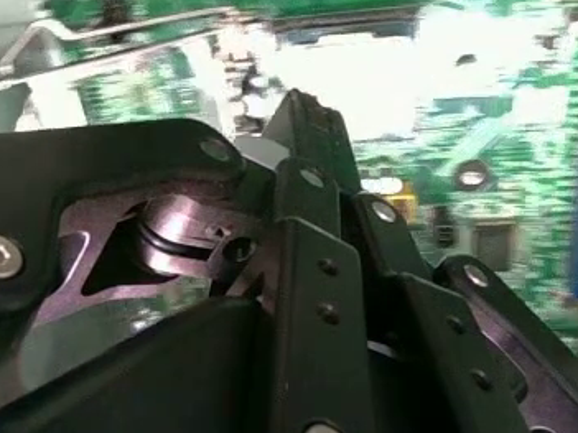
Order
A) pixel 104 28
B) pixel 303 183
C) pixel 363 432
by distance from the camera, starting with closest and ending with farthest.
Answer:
pixel 363 432, pixel 303 183, pixel 104 28

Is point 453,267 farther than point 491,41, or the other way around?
point 491,41

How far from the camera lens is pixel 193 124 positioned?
115 millimetres

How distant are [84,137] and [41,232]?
0.080ft

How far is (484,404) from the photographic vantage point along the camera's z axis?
0.083 m

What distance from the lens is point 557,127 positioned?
20.4 cm

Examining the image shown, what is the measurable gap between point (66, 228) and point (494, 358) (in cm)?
6.3

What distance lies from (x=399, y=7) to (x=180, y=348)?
13.7 centimetres

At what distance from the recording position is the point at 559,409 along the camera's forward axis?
10.4cm

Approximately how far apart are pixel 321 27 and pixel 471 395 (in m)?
0.127

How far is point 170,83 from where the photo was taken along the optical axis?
0.655 ft

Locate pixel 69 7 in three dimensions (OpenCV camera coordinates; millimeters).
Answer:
(-65, -62, 186)

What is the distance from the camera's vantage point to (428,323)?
3.70 inches

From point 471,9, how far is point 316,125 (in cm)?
6.8

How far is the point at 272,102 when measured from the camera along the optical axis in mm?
198

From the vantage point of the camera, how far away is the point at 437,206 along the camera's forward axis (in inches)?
8.75

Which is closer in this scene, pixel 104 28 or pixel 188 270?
pixel 188 270

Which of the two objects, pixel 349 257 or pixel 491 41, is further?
pixel 491 41

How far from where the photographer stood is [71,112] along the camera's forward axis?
0.679ft

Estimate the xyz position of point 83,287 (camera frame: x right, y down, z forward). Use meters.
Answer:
(-0.032, 0.011, 0.102)

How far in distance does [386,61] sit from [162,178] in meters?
0.108

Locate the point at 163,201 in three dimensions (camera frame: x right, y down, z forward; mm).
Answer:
(-21, -3, 108)

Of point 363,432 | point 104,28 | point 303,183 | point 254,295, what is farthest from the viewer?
point 104,28
